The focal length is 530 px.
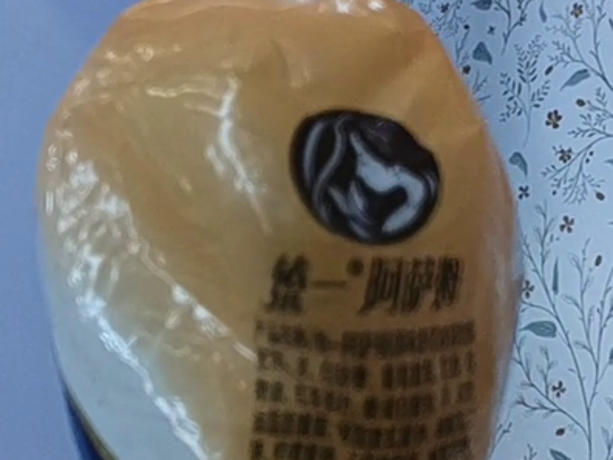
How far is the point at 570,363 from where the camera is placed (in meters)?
0.358

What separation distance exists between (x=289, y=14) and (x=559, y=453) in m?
0.403

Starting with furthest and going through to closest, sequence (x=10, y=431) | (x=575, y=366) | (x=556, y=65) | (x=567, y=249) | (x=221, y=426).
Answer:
(x=10, y=431), (x=556, y=65), (x=567, y=249), (x=575, y=366), (x=221, y=426)

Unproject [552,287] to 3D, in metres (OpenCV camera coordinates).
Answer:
(0.196, 0.046, 0.387)

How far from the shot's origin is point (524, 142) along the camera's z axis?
435 mm

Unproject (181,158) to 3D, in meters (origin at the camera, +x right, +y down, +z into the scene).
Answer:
(-0.010, -0.006, 0.042)

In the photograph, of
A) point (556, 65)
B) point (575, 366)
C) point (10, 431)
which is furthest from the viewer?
point (10, 431)

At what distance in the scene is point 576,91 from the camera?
1.291 ft

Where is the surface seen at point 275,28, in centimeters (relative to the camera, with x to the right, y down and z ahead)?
(-0.3, -1.8, 4.5)

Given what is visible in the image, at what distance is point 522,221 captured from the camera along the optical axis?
42.3 cm

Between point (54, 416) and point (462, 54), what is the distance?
2.071 ft

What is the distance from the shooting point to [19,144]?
58.6 centimetres

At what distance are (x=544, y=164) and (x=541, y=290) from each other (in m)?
0.106

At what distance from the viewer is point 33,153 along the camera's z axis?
0.596 metres

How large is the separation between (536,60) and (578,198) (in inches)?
5.45

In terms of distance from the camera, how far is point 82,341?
4.4 centimetres

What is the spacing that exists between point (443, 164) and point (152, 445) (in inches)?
1.42

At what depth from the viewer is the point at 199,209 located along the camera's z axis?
0.137 ft

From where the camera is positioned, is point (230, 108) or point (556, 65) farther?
point (556, 65)

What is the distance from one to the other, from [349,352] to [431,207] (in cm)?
1.4

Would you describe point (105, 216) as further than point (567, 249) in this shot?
No

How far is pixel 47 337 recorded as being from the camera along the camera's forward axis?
0.580 metres

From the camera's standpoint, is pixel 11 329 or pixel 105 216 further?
pixel 11 329
